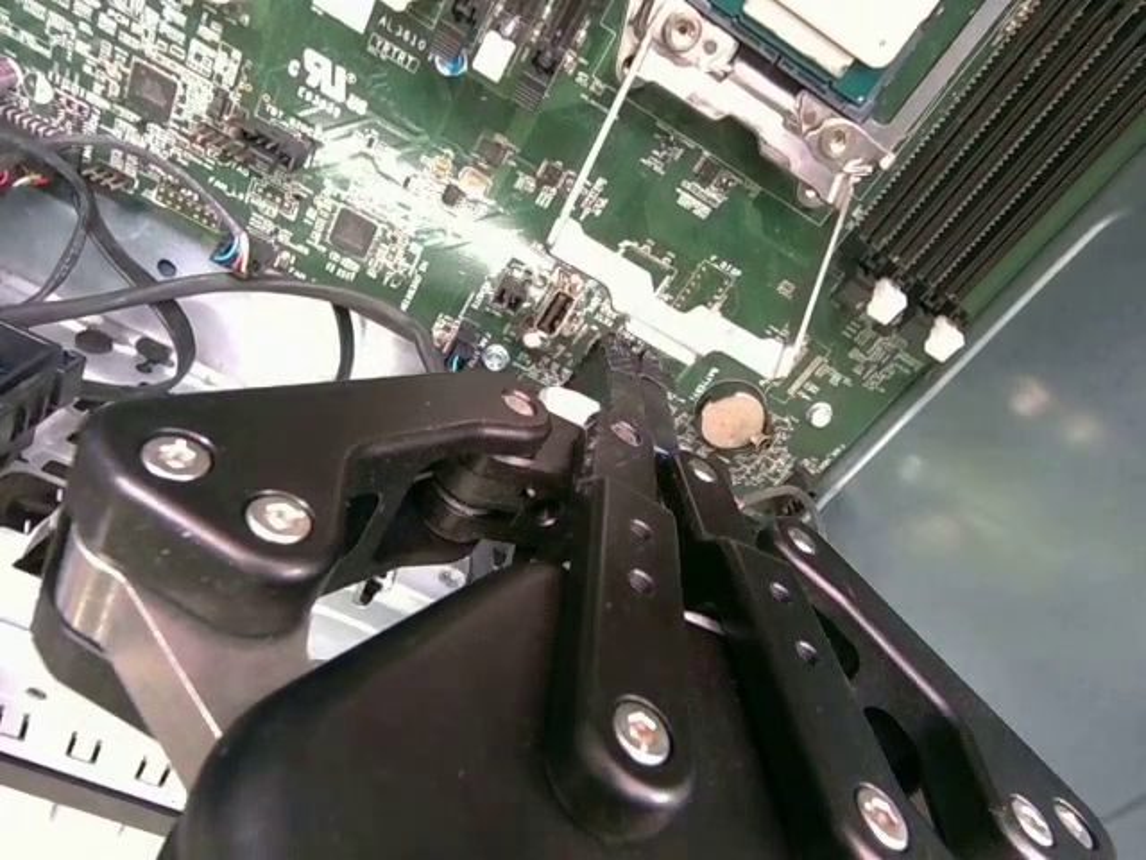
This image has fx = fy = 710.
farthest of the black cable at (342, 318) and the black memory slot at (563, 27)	the black cable
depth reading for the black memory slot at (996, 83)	168 millimetres
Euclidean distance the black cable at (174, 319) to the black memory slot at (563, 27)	131 millimetres
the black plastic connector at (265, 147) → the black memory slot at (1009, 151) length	187 millimetres
